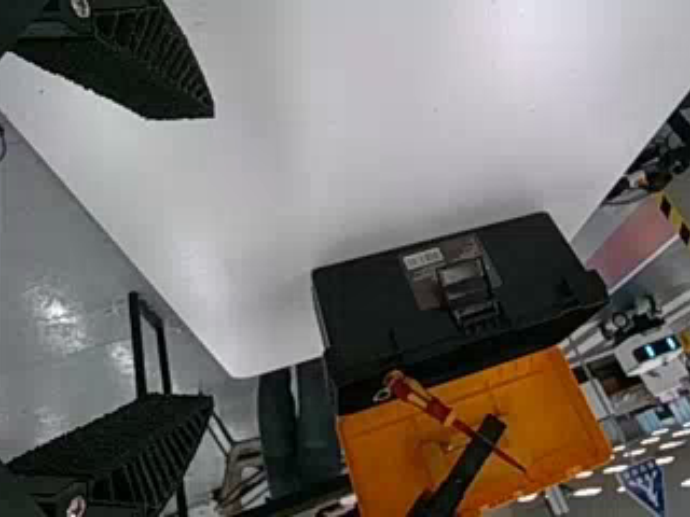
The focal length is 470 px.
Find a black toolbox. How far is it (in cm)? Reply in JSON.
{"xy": [436, 306], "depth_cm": 54.4}
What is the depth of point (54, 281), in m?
1.661
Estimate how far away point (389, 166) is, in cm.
44.3
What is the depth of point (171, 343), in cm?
237.4
